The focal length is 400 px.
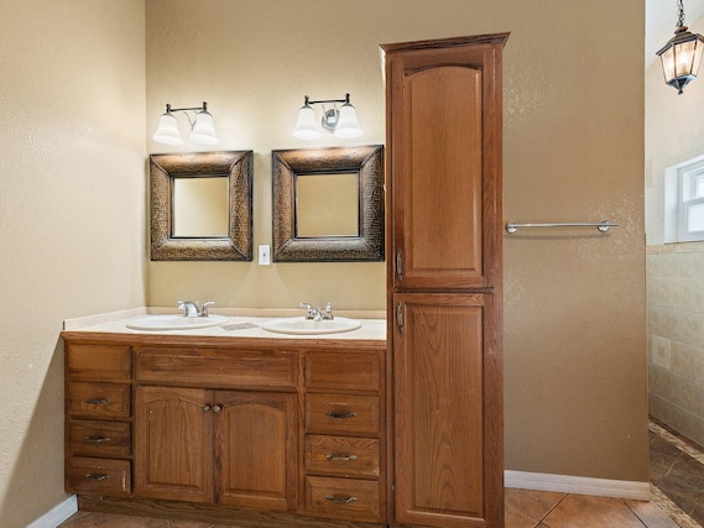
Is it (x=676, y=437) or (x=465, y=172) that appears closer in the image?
(x=465, y=172)

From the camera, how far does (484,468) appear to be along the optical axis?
60.8 inches

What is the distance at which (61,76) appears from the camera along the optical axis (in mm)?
1796

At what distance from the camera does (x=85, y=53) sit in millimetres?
1929

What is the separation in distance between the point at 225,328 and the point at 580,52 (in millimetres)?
2217

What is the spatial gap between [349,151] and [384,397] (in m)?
1.28

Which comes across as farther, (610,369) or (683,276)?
(683,276)

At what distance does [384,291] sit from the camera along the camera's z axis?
7.14 ft

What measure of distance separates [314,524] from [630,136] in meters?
2.33

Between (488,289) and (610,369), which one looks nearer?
(488,289)

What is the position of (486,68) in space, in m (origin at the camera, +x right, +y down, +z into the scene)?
(0.52, -0.75, 1.53)

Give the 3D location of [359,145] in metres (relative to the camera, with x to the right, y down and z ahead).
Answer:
(0.04, -0.65, 2.17)

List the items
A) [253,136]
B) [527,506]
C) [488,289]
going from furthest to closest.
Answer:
1. [253,136]
2. [527,506]
3. [488,289]

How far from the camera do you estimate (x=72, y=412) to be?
1804mm

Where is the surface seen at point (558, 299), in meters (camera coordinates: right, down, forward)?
(1.05, 0.18, 2.02)

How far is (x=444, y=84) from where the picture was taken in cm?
156

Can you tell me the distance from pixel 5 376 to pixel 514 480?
2.34 meters

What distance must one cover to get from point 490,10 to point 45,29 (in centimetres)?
209

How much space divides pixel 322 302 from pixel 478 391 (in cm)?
99

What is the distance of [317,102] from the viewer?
85.7 inches

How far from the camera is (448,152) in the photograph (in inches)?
61.4

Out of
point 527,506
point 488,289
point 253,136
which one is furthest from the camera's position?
point 253,136

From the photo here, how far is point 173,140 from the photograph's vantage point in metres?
2.24
